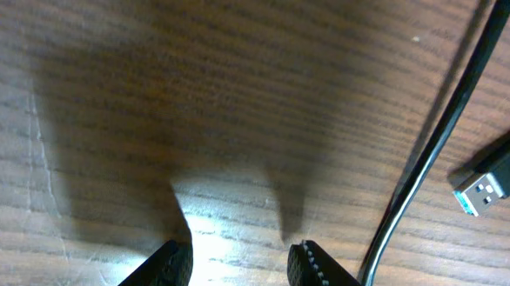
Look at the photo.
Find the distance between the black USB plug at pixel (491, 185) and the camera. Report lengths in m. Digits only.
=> 0.105
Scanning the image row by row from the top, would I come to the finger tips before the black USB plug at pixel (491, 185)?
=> no
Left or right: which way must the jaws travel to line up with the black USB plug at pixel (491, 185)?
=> right
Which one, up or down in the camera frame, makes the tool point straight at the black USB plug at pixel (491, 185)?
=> up
